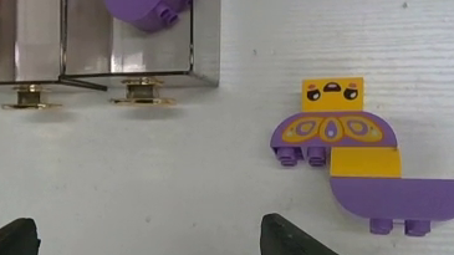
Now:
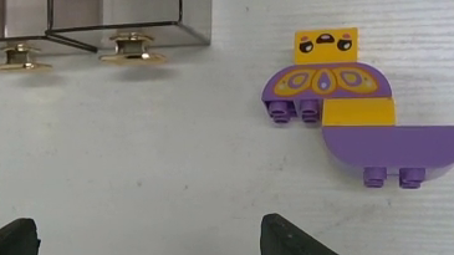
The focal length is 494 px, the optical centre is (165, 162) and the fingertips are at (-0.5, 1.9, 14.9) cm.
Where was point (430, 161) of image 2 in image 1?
[435, 214]
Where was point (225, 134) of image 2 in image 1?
[233, 175]
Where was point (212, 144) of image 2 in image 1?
[220, 184]
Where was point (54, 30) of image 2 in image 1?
[67, 75]
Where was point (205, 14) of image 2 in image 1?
[214, 56]
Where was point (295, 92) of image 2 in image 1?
[303, 139]
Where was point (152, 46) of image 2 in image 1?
[161, 88]
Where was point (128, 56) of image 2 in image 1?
[139, 100]
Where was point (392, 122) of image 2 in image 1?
[398, 174]
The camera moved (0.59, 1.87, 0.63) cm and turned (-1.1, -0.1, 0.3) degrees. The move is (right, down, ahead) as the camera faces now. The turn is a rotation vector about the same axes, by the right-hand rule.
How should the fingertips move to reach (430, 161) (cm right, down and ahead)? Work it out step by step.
Match in image 1: (435, 214)
Lens distortion: small
With the camera's turn undone = (435, 214) rotated by (1.1, 0.1, -0.3) degrees = (436, 203)
Disparity in y = 203 − 161 = 42 px
Pixels from centre = 203 − 162 = 41 px
Depth = (focal length × move down − pixels from centre × move ahead) ÷ disparity = (494 × 1.87 − 41 × 0.63) ÷ 42 = (923.78 − 25.83) ÷ 42 = 897.95 ÷ 42 = 21.4 cm
Right of the camera = (x − centre x) × depth ÷ focal length = (430 − 165) × 21.4 ÷ 494 = 11.5 cm
Down from the camera = (y − centre y) × depth ÷ focal length = (161 − 162) × 21.4 ÷ 494 = 0.0 cm
From the fingertips = (right, down, depth) − fingertips = (11.5, 0.0, 21.4) − (-0.5, 1.9, 14.9) = (12.0, -1.9, 6.5) cm
Between the fingers? no
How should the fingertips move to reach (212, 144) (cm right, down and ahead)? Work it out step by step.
Match in image 1: (220, 184)
Lens distortion: small
With the camera's turn undone = (220, 184) rotated by (1.1, 0.1, -0.3) degrees = (221, 174)
Disparity in y = 174 − 144 = 30 px
Pixels from centre = 174 − 162 = 12 px
Depth = (focal length × move down − pixels from centre × move ahead) ÷ disparity = (494 × 1.87 − 12 × 0.63) ÷ 30 = (923.78 − 7.56) ÷ 30 = 916.22 ÷ 30 = 30.5 cm
Right of the camera = (x − centre x) × depth ÷ focal length = (212 − 165) × 30.5 ÷ 494 = 2.9 cm
Down from the camera = (y − centre y) × depth ÷ focal length = (144 − 162) × 30.5 ÷ 494 = -1.1 cm
From the fingertips = (right, down, depth) − fingertips = (2.9, -1.1, 30.5) − (-0.5, 1.9, 14.9) = (3.4, -3.0, 15.6) cm
Between the fingers? no
